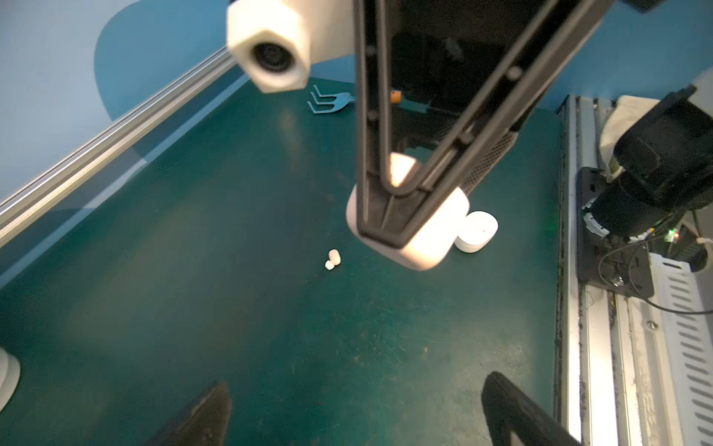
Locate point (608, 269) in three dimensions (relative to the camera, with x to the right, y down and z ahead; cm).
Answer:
(31.2, 2.3, 30.2)

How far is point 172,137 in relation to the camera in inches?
20.72

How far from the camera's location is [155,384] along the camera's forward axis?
11.24 inches

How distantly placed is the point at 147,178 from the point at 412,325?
537 millimetres

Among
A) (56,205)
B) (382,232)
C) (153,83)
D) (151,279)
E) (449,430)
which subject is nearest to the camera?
(382,232)

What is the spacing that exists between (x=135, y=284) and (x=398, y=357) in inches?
14.70

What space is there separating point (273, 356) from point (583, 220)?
439mm

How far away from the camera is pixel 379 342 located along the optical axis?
0.290 m

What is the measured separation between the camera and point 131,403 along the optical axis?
278 millimetres

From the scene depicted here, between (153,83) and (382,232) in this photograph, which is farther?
(153,83)

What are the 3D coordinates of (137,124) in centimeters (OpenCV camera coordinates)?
(-36.8, -20.1, 43.3)

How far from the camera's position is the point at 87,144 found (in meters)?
0.399

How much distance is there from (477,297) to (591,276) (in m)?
0.138

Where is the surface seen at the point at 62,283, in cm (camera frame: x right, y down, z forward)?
(-42.6, 4.6, 36.9)

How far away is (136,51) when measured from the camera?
439 mm

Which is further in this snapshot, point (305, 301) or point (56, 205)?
point (56, 205)

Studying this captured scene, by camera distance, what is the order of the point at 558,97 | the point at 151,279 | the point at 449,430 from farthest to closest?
1. the point at 558,97
2. the point at 151,279
3. the point at 449,430

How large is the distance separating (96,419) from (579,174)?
2.314 ft

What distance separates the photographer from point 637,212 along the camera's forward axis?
0.949 feet

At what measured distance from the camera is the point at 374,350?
28.6 centimetres

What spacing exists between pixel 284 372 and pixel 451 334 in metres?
0.195

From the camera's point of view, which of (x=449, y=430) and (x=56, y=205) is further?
(x=56, y=205)

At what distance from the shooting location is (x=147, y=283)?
356 millimetres
